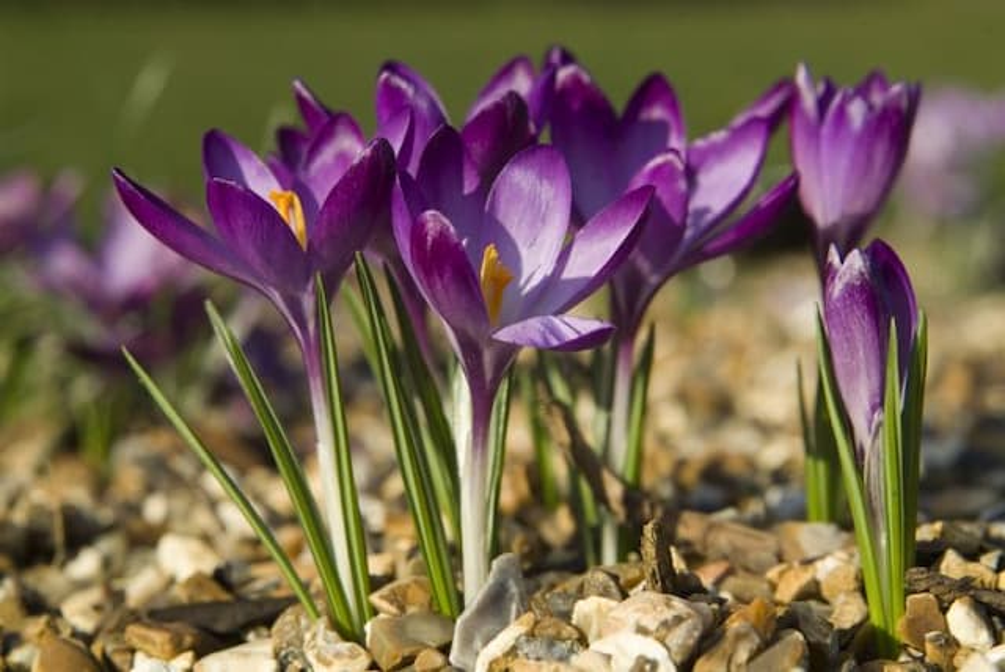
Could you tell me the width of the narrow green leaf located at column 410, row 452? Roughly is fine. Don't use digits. Five millimetres
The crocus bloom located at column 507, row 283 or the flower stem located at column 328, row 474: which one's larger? The crocus bloom
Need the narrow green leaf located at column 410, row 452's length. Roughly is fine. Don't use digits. Eighty-seven millimetres
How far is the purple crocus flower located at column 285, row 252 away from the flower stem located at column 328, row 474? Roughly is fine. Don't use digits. Fifty-eight millimetres
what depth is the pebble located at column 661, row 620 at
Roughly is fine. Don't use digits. Four hundred sixty-eight millimetres
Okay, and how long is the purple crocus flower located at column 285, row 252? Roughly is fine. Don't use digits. One hundred ten millimetres
